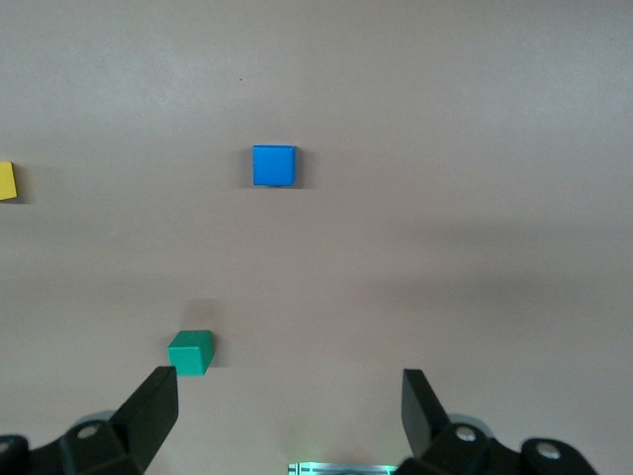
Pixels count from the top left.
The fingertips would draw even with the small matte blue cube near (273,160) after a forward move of 33 centimetres.
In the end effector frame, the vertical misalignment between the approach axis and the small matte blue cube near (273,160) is 12 centimetres up.
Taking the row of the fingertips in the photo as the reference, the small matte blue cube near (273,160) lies above it.
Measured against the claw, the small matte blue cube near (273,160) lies left.
